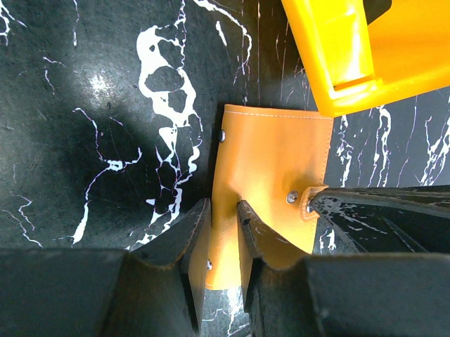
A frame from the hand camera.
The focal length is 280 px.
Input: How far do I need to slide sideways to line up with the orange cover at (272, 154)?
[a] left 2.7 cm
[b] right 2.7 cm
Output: [b] right 2.7 cm
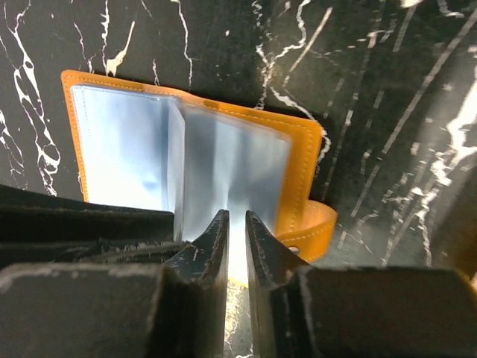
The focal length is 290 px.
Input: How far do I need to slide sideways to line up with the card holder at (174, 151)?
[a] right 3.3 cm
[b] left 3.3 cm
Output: [b] left 3.3 cm
